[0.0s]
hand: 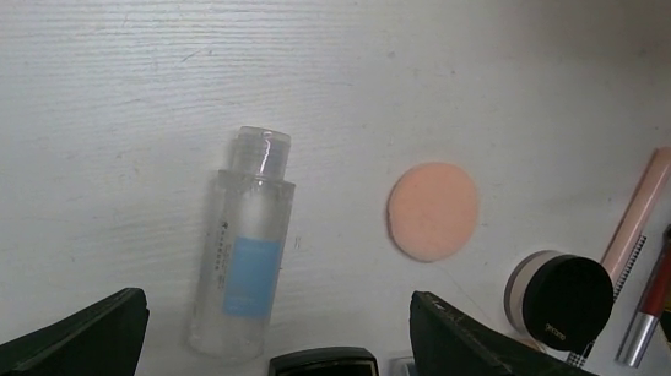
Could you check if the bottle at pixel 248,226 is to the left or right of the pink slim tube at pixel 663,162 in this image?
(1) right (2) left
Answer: (2)
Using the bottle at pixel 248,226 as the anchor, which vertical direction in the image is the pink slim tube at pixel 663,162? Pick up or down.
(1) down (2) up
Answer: (2)
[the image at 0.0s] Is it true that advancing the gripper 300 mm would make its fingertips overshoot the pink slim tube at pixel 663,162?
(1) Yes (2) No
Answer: (1)
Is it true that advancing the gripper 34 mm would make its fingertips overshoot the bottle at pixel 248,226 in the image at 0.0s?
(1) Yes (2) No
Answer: (2)
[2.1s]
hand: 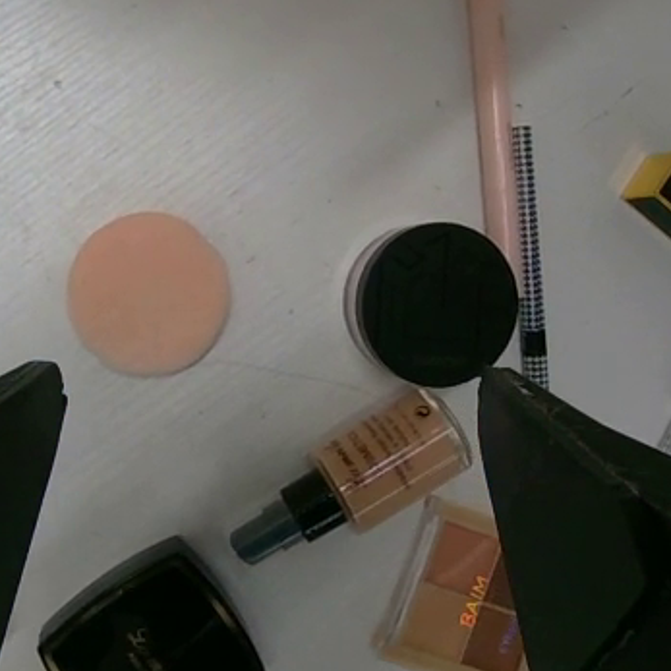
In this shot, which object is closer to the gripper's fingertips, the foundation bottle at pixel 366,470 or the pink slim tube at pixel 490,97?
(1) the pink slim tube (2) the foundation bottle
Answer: (2)
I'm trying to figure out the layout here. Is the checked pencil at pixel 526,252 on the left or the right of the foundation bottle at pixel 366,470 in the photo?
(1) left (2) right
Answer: (2)
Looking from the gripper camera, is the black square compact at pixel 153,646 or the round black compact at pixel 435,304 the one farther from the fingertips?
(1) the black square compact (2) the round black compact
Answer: (1)
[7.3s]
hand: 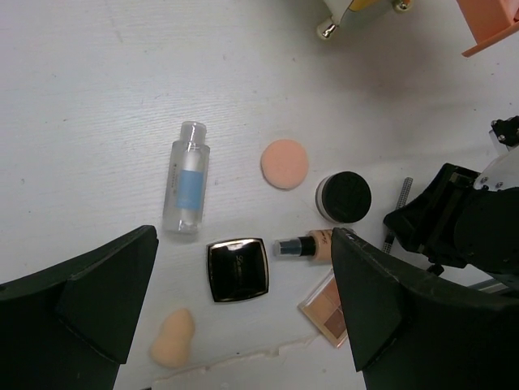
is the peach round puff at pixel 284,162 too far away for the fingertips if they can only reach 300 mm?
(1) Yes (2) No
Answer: (2)
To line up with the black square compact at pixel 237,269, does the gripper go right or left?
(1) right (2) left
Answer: (2)
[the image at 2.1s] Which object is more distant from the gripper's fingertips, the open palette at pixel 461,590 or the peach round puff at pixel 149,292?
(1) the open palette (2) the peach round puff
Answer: (1)
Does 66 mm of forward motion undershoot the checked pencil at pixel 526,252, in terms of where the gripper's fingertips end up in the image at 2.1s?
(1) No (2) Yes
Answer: (2)
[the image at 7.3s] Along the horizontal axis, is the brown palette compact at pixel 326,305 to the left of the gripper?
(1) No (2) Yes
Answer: (1)
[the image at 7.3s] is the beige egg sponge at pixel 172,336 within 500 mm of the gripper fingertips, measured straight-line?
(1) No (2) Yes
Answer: (2)
